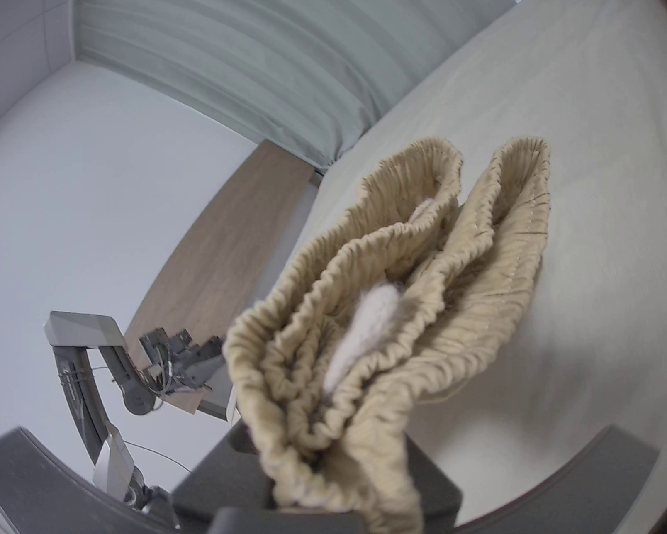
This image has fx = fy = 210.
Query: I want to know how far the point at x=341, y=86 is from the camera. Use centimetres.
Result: Close to 87 cm.
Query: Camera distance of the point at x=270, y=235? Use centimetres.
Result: It's roughly 106 cm from the lens.
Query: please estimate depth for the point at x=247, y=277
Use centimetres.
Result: Roughly 94 cm.
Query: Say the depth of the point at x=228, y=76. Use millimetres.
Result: Close to 875 mm.
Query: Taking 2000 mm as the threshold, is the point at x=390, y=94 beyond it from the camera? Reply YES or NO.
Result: NO
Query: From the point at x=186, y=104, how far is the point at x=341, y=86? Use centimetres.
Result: That's roughly 104 cm.
